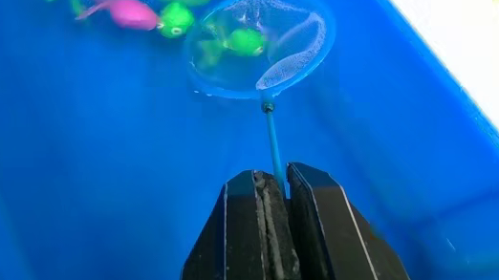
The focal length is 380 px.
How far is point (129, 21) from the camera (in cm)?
19.7
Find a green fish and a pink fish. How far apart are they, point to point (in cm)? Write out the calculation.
Green fish: pixel (176, 15), depth: about 20.3 cm
Pink fish: pixel (129, 12), depth: about 19.6 cm
Offset across the image: about 2.3 cm
Depth offset = 20.3 - 19.6 = 0.7 cm
Straight-line distance = sqrt(offset across the image^2 + depth offset^2) = sqrt(2.3^2 + 0.7^2) = 2.4 cm
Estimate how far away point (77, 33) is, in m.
0.197
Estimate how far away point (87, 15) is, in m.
0.201
